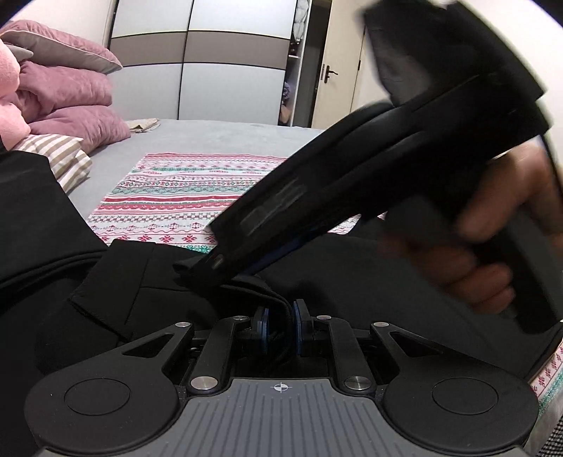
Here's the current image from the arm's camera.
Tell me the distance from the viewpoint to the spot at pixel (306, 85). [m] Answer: 2.069 meters.
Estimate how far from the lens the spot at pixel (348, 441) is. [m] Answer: 0.040 meters.
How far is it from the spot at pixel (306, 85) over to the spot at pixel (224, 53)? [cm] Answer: 79.4 centimeters.
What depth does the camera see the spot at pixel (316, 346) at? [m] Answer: 0.093 meters.
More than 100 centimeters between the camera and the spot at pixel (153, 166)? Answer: Nope.
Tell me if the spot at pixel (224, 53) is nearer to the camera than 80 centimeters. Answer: Nope.
